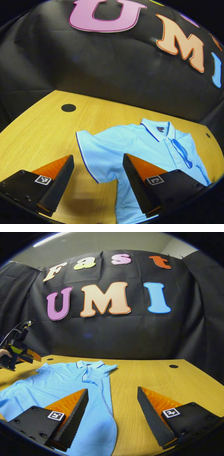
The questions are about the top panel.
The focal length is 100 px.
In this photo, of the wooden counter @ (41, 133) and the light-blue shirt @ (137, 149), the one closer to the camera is the wooden counter.
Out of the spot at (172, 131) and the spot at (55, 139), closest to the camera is the spot at (55, 139).
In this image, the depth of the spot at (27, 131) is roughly 18 cm.
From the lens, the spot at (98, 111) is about 36 cm away.
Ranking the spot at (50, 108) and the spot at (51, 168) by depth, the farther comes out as the spot at (50, 108).
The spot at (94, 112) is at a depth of 35 cm.
